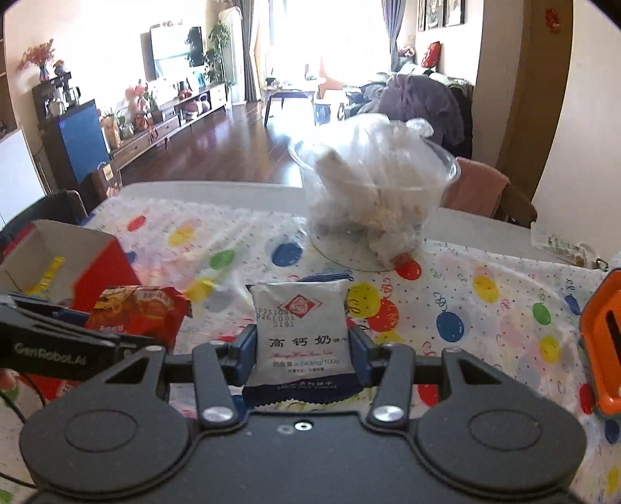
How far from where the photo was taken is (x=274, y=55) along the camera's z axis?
371.2 cm

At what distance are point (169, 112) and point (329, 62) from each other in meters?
2.512

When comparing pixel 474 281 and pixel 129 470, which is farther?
pixel 474 281

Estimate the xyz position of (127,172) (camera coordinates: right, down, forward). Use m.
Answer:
(-1.786, -0.926, 2.407)

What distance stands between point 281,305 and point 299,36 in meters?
4.822

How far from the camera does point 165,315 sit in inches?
6.88

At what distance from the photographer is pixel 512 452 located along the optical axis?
1.43 inches

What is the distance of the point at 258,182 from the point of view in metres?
2.199

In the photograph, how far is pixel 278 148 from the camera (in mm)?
2700

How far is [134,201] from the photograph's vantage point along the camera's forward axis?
1.858ft

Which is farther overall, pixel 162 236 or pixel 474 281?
pixel 162 236

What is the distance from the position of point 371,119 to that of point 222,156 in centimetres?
261.4

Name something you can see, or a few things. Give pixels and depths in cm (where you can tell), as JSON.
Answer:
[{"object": "red box", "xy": [101, 271], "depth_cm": 27.8}, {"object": "white milk-candy packet", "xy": [301, 330], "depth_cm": 14.0}, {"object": "red packet", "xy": [142, 314], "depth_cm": 17.0}, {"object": "clear plastic tub", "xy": [373, 209]}, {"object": "balloon-print cloth", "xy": [485, 310], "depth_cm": 34.2}]

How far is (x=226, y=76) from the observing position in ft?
12.144

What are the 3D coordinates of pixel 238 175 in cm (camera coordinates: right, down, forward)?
(-55.8, -75.0, 230.7)

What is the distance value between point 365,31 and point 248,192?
4.287m

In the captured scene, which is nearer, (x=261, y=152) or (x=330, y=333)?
(x=330, y=333)

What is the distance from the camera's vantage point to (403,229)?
357 mm
